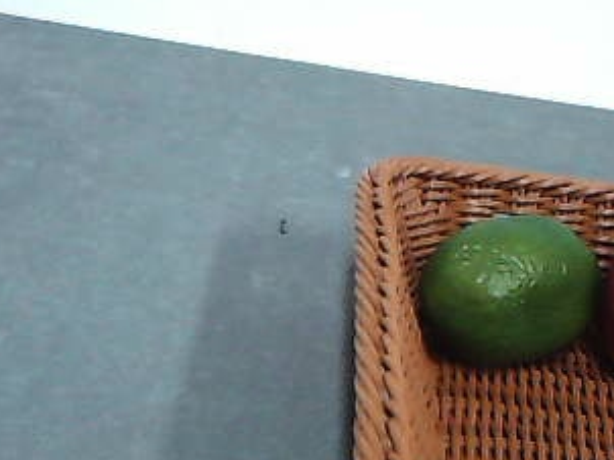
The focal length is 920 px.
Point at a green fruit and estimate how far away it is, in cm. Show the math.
Pixel: (509, 288)
Opposite edges: (421, 291), (596, 291)
Apparent size = 596 − 421 = 175 px
True size ≈ 6.9 cm
Distance from the camera = focal length × true size / apparent size = 920 × 6.9 / 175 = 36.3 cm
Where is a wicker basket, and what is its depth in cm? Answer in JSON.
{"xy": [460, 446], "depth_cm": 32.3}
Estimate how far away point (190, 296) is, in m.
0.40
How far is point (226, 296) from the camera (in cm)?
40.7
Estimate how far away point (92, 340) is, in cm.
36.2
